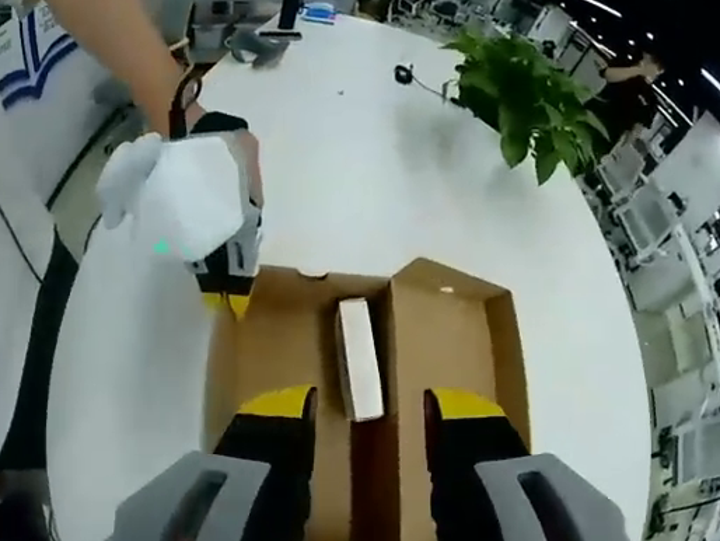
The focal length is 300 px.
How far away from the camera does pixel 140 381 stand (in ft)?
0.815

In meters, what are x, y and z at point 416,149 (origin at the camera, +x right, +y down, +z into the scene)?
(0.120, -0.255, 0.579)

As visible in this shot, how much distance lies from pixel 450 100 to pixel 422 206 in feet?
1.758

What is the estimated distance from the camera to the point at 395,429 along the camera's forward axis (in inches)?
9.02

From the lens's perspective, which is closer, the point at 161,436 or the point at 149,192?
the point at 149,192

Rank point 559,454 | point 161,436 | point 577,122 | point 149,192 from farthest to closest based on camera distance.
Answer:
point 577,122
point 559,454
point 161,436
point 149,192

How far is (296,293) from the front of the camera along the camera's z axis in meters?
0.304

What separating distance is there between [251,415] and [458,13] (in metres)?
6.729

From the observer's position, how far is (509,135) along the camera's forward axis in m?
0.433

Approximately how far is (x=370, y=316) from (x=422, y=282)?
0.064 meters

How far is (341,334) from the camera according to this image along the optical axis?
11.62 inches

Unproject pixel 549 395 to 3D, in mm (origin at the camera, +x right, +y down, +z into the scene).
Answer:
(311, 210, 382)

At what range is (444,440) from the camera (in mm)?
76

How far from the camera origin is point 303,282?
28.3 centimetres

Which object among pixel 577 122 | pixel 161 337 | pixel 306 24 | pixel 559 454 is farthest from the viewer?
pixel 306 24

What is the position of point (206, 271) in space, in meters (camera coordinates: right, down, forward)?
(-0.135, 0.002, 0.236)

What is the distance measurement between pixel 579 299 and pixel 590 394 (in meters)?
0.212

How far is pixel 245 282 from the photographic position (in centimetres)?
24.6

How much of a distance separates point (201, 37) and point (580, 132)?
2641 millimetres

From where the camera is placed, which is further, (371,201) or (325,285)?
(371,201)

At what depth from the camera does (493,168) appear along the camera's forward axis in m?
0.642

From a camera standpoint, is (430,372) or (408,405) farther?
(430,372)

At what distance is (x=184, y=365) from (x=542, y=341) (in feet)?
1.749
